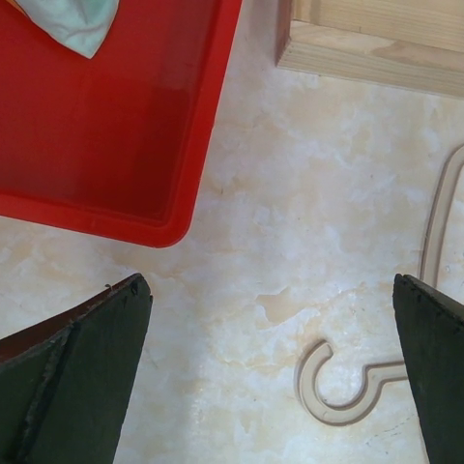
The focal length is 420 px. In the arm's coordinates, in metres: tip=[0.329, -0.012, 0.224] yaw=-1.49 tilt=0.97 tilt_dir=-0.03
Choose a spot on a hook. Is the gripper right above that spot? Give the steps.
Hook: pixel (344, 415)
Going straight down, the gripper lands at: (229, 277)
Error right in the image ≈ 0.105 m
Error up in the image ≈ -0.122 m
Image right, in the arm's axes = (cos(yaw), sin(yaw)) = (cos(-1.49), sin(-1.49)) = (0.081, -0.997)
Image up, in the arm's axes = (-sin(yaw), cos(yaw)) = (0.997, 0.081)
Move = error right × image right + error up × image up = 0.105 × (0.081, -0.997) + (-0.122) × (0.997, 0.081) = (-0.113, -0.115) m
Goal = tip + move = (0.329, -0.012) + (-0.113, -0.115) = (0.216, -0.127) m
Distance to move = √((-0.113)² + (-0.115)²) = 0.161 m
Lined up (within 0.02 m)? 0.161 ≥ 0.02, so no
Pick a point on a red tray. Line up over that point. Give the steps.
Red tray: pixel (9, 128)
Going straight down, the gripper lands at: (229, 277)
Error right in the image ≈ -0.174 m
Error up in the image ≈ 0.114 m
Image right, in the arm's axes = (cos(yaw), sin(yaw)) = (cos(-1.49), sin(-1.49)) = (0.081, -0.997)
Image up, in the arm's axes = (-sin(yaw), cos(yaw)) = (0.997, 0.081)
Move = error right × image right + error up × image up = -0.174 × (0.081, -0.997) + 0.114 × (0.997, 0.081) = (0.100, 0.183) m
Goal = tip + move = (0.329, -0.012) + (0.100, 0.183) = (0.429, 0.171) m
Distance to move = √(0.100² + 0.183²) = 0.209 m
Lined up before the move (within 0.02 m)? 0.209 ≥ 0.02, so no
